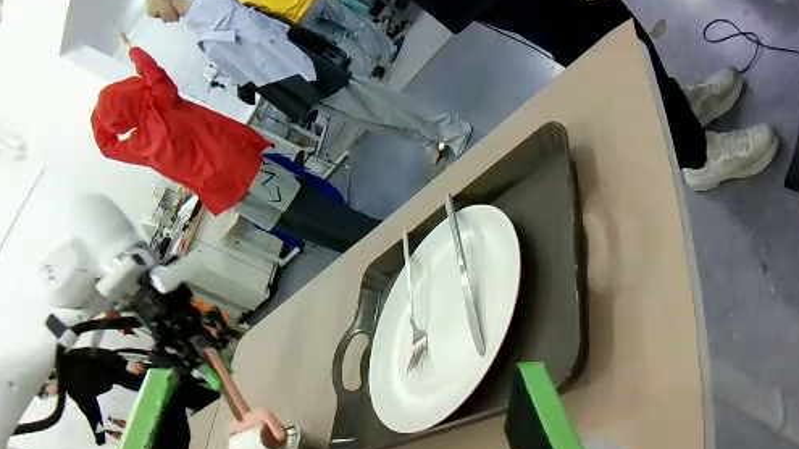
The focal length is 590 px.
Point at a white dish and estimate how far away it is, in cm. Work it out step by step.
Position in the image: (414, 399)
Edges: (390, 429), (499, 211)
Apparent size = sqrt((499 - 390)^2 + (429 - 211)^2) = 244 px
Real size: about 25.3 cm
Depth = focal length * real size / apparent size = 590 * 25.3 / 244 = 61.2 cm
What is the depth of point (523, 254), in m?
0.56
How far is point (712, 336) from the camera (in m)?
1.18
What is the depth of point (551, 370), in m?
0.44
